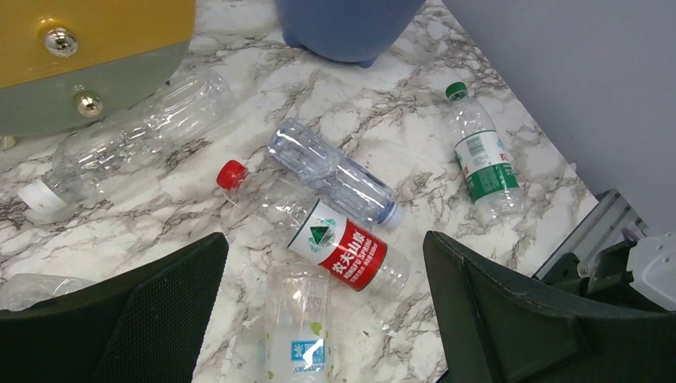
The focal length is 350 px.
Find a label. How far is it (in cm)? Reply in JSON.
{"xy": [332, 242], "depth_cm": 35.0}
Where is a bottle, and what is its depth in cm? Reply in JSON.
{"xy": [299, 151], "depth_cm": 39.9}
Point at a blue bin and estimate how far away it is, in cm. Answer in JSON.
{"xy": [348, 29], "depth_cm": 44.4}
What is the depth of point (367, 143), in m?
0.49
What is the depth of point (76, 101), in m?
0.31
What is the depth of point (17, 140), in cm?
33.9
